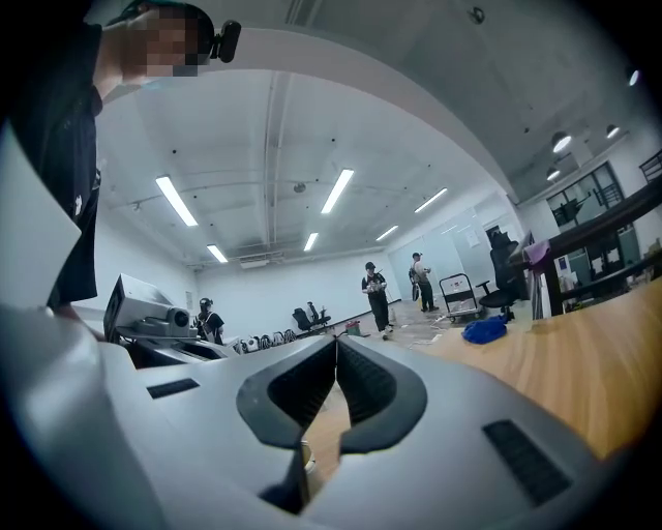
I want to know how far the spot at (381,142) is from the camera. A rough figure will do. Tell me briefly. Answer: About 2.7 metres.
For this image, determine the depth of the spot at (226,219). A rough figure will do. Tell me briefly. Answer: Estimated at 3.3 metres.
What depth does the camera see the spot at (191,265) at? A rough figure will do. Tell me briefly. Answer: Depth: 4.0 metres.
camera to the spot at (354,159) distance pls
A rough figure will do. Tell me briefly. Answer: Approximately 3.1 metres.
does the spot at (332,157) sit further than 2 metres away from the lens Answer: yes
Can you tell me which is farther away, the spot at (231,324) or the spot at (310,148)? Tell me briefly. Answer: Farther: the spot at (231,324)
